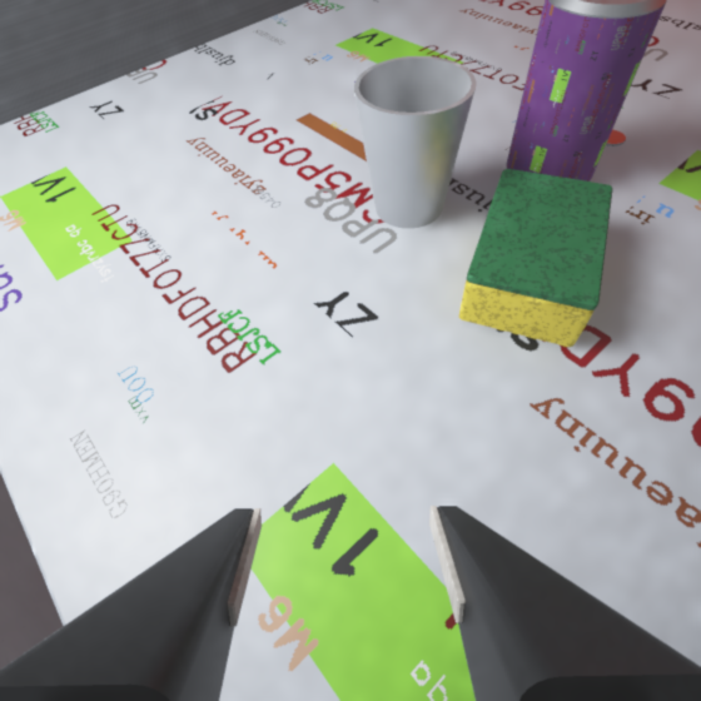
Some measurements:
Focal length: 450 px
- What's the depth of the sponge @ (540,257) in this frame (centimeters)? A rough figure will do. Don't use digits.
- Twenty-five centimetres
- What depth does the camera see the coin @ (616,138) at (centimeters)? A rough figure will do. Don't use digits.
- Thirty-eight centimetres
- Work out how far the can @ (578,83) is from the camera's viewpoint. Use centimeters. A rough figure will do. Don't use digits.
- Twenty-eight centimetres
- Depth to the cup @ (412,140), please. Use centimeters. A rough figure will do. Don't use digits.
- Twenty-seven centimetres
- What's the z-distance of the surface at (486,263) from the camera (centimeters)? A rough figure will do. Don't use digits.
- Twenty-five centimetres
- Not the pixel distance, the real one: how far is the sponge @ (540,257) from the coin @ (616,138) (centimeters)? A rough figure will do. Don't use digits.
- Twenty-one centimetres
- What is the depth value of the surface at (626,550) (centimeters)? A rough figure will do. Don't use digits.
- Twenty centimetres
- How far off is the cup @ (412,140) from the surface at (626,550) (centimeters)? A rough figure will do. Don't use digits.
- Twenty-four centimetres
